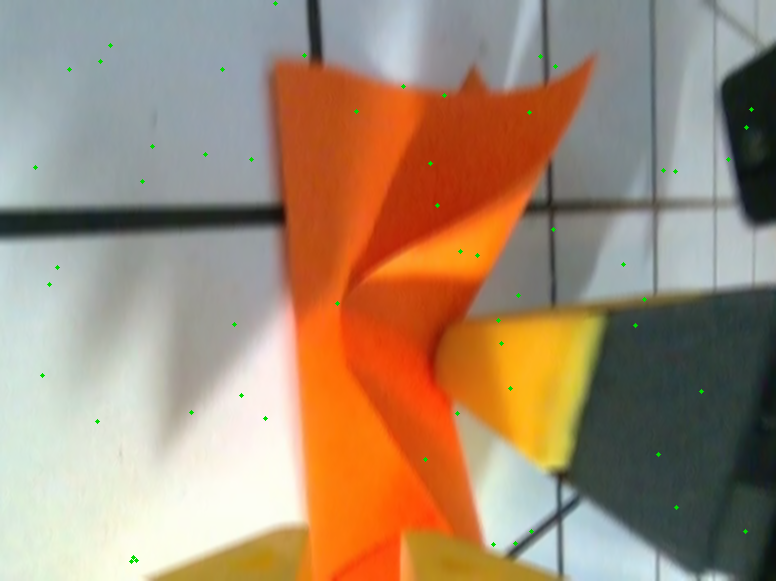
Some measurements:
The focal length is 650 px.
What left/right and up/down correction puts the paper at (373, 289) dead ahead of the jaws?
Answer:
4 millimetres right and 18 millimetres up
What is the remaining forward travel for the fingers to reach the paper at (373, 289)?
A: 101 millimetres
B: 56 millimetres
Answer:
B: 56 millimetres
